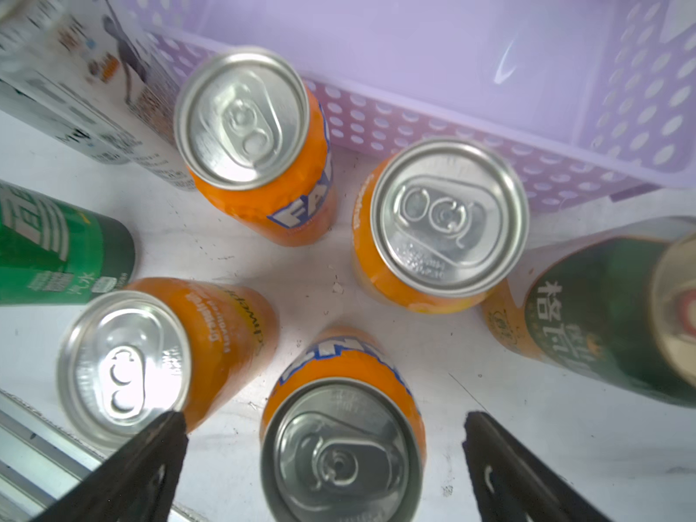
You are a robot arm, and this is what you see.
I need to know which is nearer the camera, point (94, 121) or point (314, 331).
point (94, 121)

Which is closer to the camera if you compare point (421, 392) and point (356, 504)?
point (356, 504)

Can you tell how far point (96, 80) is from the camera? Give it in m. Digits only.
0.115

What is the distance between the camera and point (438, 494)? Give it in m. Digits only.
0.205

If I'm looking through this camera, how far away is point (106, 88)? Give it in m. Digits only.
0.120

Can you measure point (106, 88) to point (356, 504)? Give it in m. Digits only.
0.184

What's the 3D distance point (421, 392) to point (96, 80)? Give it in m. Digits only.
0.244

